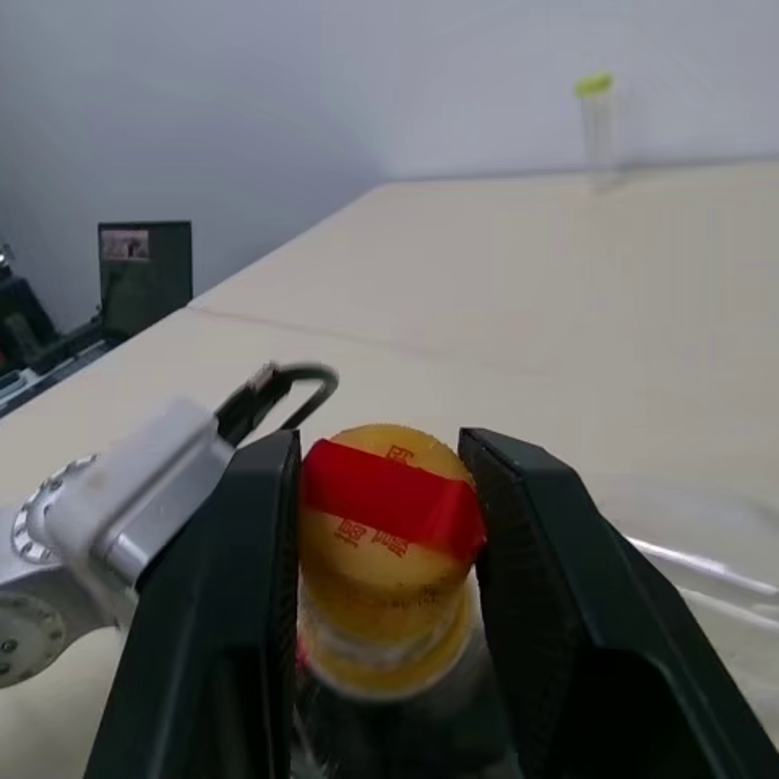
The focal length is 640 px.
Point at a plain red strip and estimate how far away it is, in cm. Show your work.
Location: (413, 503)
Edge pixels: (304, 466), (482, 527)
Span in the image = sqrt((482 - 304)^2 + (527 - 466)^2) = 188 px
True span: about 2.6 cm
Depth = focal length * true span / span in the image = 640 * 2.6 / 188 = 8.9 cm
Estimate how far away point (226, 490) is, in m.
0.078
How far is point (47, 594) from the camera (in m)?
0.236
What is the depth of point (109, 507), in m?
0.149
